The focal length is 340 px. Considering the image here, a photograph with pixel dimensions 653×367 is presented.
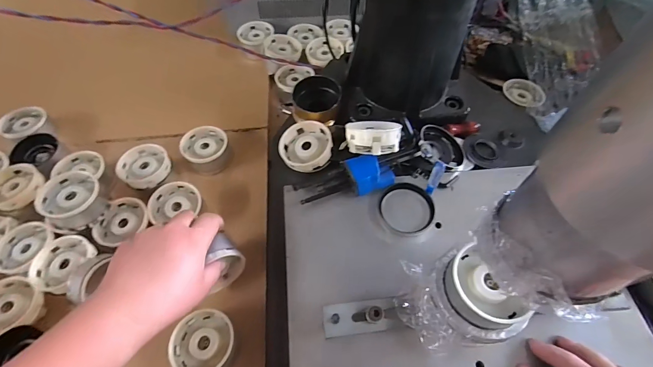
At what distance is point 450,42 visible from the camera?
387 mm

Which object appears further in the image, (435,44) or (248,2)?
(248,2)

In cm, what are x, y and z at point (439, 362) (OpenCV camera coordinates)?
(10.5, 16.7, 31.5)

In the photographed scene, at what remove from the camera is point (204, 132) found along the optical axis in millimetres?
522

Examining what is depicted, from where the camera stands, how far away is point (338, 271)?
1.188ft

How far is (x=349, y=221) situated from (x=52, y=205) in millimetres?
361

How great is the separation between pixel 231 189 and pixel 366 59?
26.4 cm

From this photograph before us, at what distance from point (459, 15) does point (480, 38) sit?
1.257 feet

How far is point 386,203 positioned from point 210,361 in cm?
25.7

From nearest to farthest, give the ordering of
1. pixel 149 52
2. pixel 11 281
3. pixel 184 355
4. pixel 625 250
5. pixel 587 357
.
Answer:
pixel 625 250 → pixel 587 357 → pixel 184 355 → pixel 11 281 → pixel 149 52

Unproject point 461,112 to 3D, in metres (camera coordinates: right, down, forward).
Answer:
(0.186, -0.097, 0.462)

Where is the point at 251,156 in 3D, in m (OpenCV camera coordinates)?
(-0.118, -0.042, 0.529)

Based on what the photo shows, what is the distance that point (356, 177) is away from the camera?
398 millimetres

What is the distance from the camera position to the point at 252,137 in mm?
550

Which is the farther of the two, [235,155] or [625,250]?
[235,155]

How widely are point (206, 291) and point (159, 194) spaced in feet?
0.620

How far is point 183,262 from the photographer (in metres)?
0.307

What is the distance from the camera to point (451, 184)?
0.422 m

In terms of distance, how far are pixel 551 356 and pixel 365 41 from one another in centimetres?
38.6

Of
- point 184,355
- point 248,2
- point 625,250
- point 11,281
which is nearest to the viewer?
point 625,250

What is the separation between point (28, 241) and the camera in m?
0.420

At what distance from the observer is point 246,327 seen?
389 mm

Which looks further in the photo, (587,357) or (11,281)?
(11,281)
